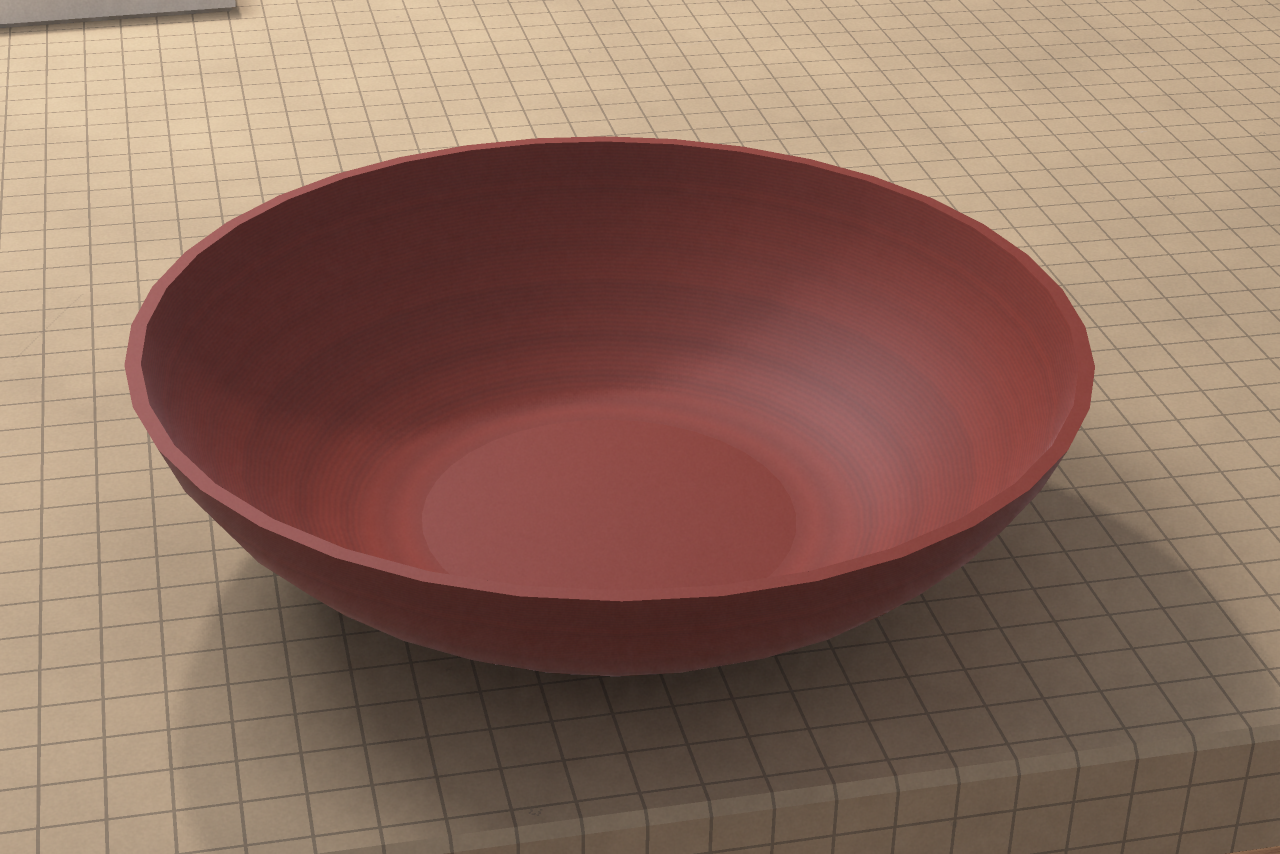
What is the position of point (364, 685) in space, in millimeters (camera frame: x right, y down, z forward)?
(-51, 48, 409)

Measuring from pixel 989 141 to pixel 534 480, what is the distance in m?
0.227

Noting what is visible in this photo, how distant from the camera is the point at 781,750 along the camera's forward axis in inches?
15.55

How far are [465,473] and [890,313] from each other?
0.325 feet

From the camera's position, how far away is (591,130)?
63.4 centimetres

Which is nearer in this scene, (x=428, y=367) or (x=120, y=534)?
(x=120, y=534)

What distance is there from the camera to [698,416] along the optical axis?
48.7 centimetres

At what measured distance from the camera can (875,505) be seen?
0.451m

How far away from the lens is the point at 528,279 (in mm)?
504

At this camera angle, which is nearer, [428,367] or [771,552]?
[771,552]

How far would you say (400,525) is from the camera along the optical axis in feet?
1.468

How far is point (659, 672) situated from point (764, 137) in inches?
11.04

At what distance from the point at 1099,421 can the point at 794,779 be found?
0.147m

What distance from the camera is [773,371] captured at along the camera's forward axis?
491 mm

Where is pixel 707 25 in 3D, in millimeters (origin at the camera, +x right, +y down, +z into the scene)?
(22, -128, 708)

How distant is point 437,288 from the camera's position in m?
0.497

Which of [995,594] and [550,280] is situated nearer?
[995,594]
